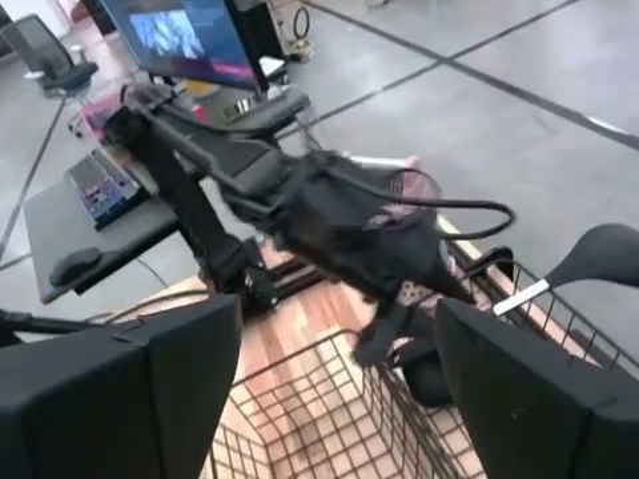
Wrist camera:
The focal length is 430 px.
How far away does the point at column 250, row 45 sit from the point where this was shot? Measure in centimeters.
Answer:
78.9 cm
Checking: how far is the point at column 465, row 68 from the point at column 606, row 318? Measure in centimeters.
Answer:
217.8 cm
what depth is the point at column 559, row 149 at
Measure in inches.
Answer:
87.0 in
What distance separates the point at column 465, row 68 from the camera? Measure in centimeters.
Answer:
311.5 cm
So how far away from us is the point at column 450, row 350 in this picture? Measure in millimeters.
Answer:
98 mm
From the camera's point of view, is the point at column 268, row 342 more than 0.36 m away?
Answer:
yes
